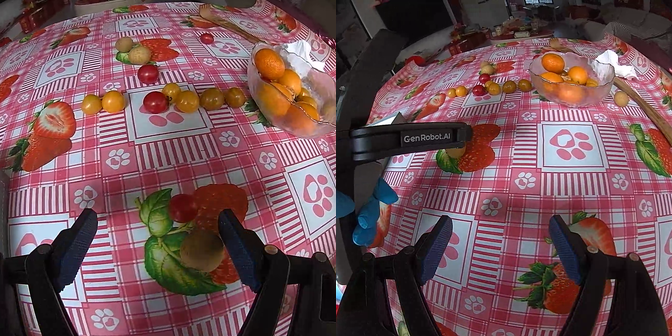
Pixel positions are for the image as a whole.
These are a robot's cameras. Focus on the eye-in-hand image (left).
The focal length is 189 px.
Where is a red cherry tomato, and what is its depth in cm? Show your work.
Position in the image: (183, 208)
Edge pixels: (183, 193), (183, 223)
Apparent size = 223 − 193 = 30 px
True size ≈ 1.9 cm
Distance from the camera = focal length × true size / apparent size = 189 × 1.9 / 30 = 12.0 cm
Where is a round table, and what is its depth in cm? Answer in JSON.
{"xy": [124, 166], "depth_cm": 14.7}
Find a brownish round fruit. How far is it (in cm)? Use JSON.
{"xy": [201, 251], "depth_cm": 10.0}
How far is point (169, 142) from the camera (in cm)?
15.7
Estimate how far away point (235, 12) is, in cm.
34.3
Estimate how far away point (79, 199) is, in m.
0.134
